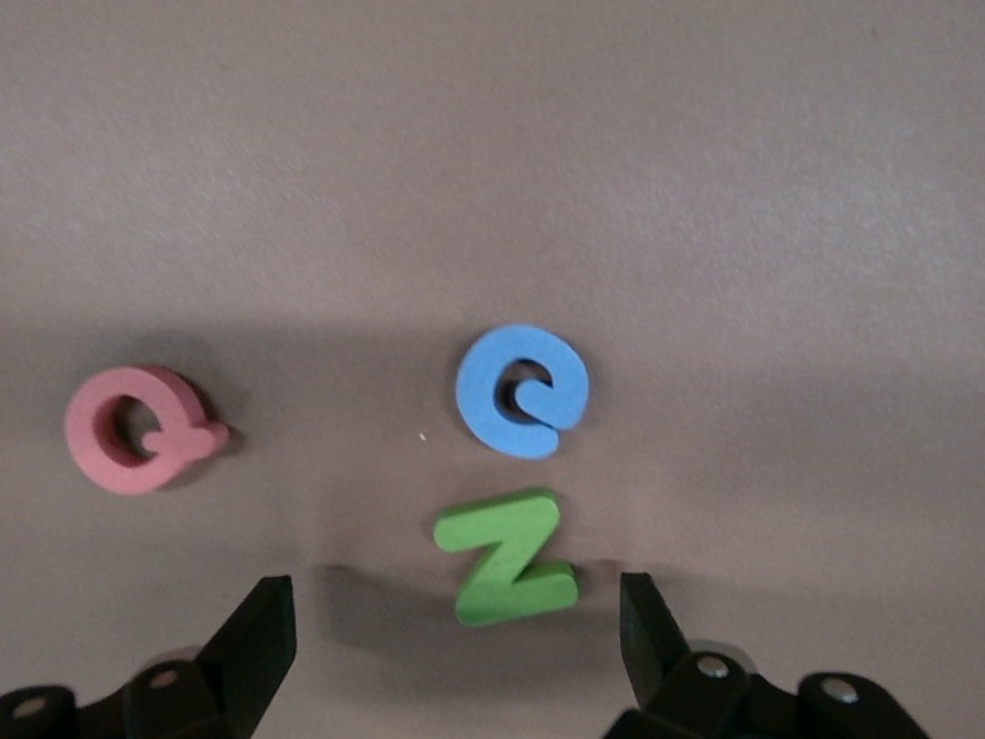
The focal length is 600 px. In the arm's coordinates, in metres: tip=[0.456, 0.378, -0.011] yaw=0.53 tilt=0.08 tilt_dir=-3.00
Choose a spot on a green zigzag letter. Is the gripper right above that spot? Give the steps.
Green zigzag letter: pixel (508, 588)
Going straight down, the gripper lands at: (456, 588)
Error right in the picture ≈ 0.015 m
Error up in the picture ≈ 0.005 m
Picture right, in the arm's axes = (cos(yaw), sin(yaw)) = (cos(0.53), sin(0.53)) = (0.863, 0.506)
Picture up, in the arm's axes = (-sin(yaw), cos(yaw)) = (-0.506, 0.863)
Move = error right · picture right + error up · picture up = 0.015 · (0.863, 0.506) + 0.005 · (-0.506, 0.863) = (0.010, 0.012) m
Goal = tip + move = (0.456, 0.378) + (0.010, 0.012) = (0.466, 0.390) m
Distance to move = √(0.010² + 0.012²) = 0.016 m
Lined up (within 0.02 m)? 0.016 < 0.02, so yes
